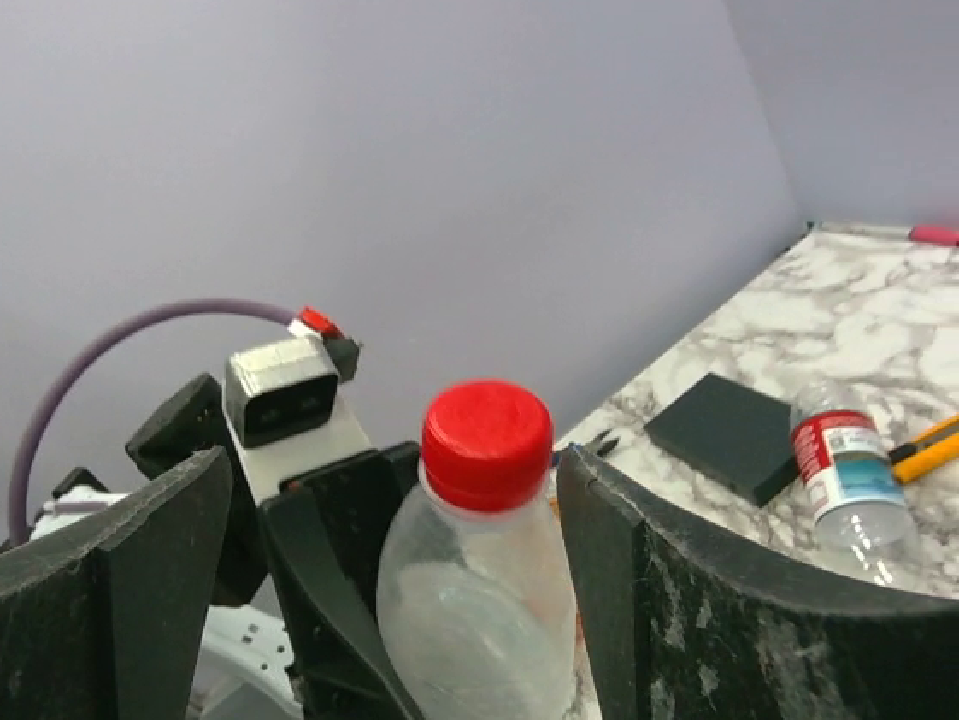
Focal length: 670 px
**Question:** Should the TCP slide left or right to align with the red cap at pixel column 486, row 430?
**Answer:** right

